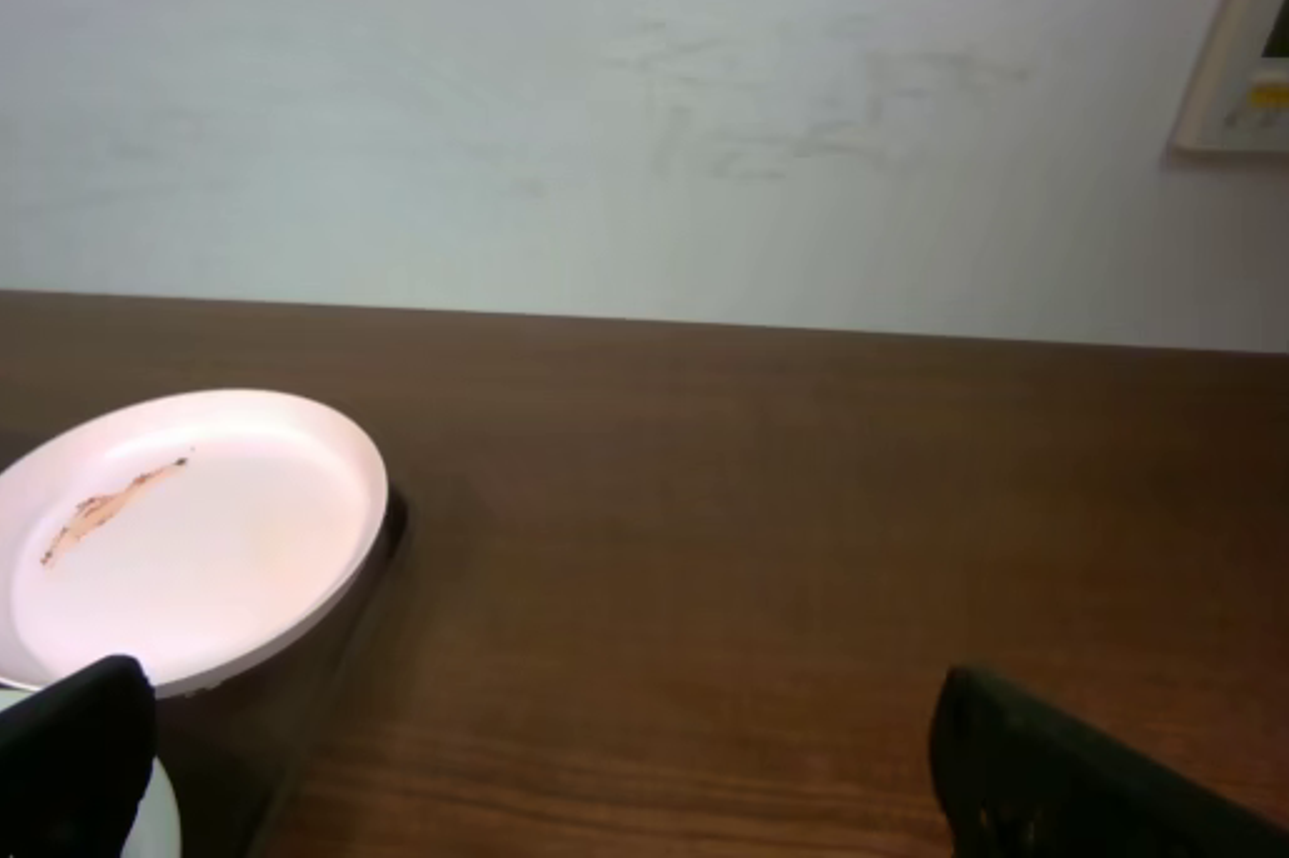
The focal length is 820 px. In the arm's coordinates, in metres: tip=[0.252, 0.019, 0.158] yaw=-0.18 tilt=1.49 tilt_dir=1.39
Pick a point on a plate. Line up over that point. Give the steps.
Plate: at (163, 544)
Spot straight below the gripper: below the image
Error right in the image ≈ -0.172 m
Error up in the image ≈ 0.227 m
Image right, in the arm's axes = (cos(yaw), sin(yaw)) = (cos(-0.18), sin(-0.18)) = (0.984, -0.179)
Image up, in the arm's axes = (-sin(yaw), cos(yaw)) = (0.179, 0.984)
Move = error right * image right + error up * image up = -0.172 * (0.984, -0.179) + 0.227 * (0.179, 0.984) = (-0.129, 0.254) m
Goal = tip + move = (0.252, 0.019) + (-0.129, 0.254) = (0.123, 0.273) m
Length of the move = sqrt((-0.129)^2 + 0.254^2) = 0.285 m
Lined up already (within 0.02 m)? 0.285 >= 0.02, so no
